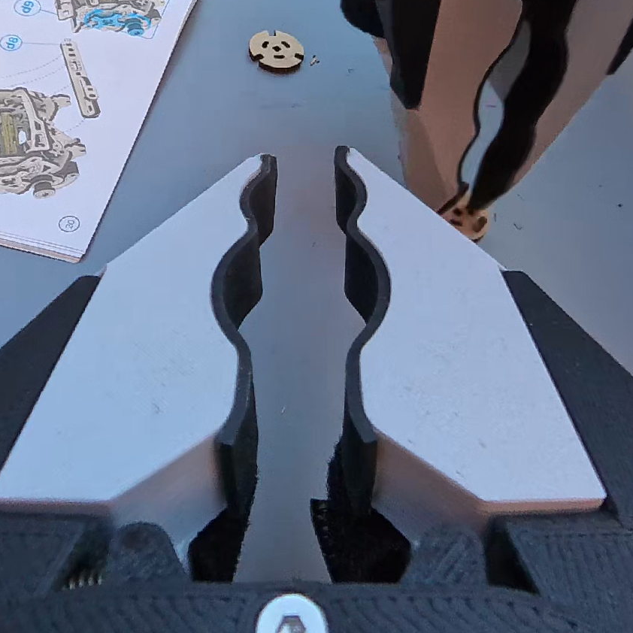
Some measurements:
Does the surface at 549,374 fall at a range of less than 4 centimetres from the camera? No
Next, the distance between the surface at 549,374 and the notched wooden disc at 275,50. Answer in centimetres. ~21.5 centimetres
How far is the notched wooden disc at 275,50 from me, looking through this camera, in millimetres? ~249 millimetres
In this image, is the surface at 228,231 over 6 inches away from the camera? No
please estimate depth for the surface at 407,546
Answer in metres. ~0.176 metres
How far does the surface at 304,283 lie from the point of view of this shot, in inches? ~8.1 inches
